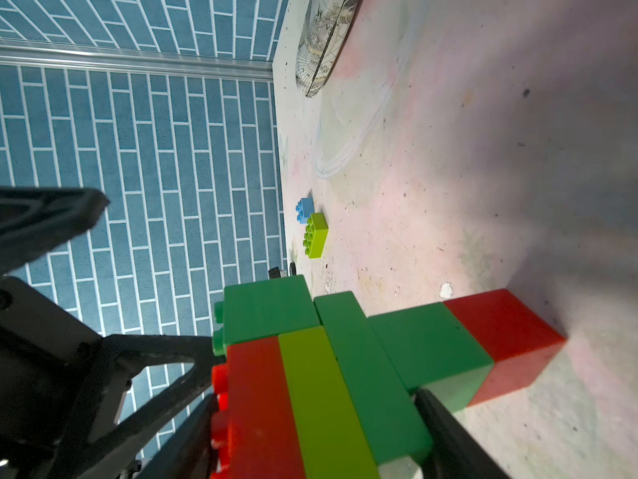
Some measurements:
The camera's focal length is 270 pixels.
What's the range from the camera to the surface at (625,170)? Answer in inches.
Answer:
3.6 in, roughly.
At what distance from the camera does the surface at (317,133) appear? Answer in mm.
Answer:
Maybe 379 mm.
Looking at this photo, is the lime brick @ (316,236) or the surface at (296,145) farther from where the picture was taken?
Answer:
The surface at (296,145) is more distant.
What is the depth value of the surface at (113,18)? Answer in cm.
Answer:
Approximately 53.9 cm.
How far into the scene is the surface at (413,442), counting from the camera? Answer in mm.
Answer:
Somewhere near 72 mm.
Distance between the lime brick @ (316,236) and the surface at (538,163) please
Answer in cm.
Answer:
That's roughly 27.9 cm.
